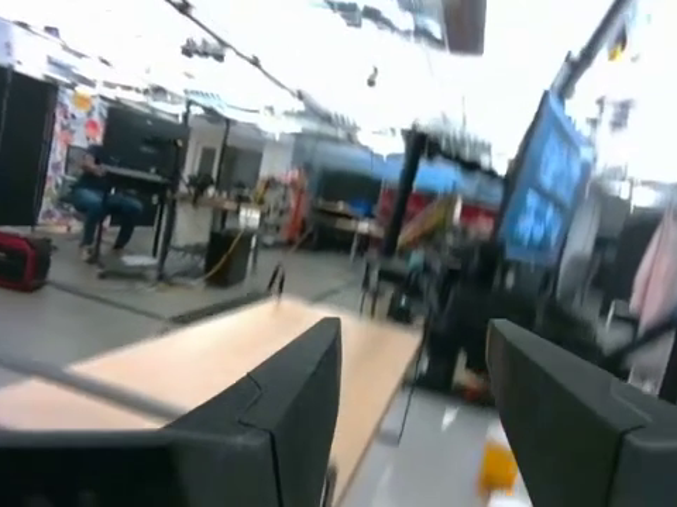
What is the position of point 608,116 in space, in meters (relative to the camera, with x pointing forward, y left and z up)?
(3.978, -2.470, 1.260)

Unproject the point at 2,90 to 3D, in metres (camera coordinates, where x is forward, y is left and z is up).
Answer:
(3.775, 2.623, 1.275)

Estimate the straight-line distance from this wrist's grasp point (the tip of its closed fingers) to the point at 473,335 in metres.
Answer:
0.681

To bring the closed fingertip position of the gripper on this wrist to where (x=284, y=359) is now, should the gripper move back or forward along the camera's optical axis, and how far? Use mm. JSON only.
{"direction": "back", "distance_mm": 26}

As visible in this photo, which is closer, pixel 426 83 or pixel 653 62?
pixel 653 62

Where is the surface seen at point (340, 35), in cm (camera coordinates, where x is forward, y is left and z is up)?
(446.5, -2.7, 212.3)

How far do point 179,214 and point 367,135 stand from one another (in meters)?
2.067

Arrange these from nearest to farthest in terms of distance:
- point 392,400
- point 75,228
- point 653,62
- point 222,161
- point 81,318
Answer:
point 392,400 < point 81,318 < point 653,62 < point 75,228 < point 222,161

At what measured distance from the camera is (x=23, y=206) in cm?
405.6

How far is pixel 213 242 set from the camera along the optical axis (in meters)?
4.509

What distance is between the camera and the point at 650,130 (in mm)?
3795

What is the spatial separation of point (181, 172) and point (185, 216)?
0.534 metres

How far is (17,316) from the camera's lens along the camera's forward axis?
299.0 centimetres

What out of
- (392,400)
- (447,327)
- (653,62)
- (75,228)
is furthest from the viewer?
(75,228)

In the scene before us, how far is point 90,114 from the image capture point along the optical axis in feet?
14.045

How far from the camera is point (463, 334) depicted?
748 millimetres

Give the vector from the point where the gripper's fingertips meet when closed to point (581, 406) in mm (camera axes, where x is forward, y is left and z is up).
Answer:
(-44, -17, -2)

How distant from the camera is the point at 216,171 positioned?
482.5cm

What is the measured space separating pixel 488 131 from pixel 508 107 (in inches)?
15.59

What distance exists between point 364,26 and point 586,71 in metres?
2.069

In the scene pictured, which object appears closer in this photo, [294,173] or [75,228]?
[75,228]

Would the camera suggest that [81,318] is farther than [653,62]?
No

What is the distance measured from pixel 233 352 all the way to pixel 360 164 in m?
4.641

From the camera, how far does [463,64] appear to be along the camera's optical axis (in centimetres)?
436.1

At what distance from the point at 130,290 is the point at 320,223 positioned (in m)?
2.005

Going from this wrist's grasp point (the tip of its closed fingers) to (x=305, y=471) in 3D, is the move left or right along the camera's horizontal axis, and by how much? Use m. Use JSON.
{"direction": "left", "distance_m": 0.024}

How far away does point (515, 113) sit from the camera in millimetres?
4822
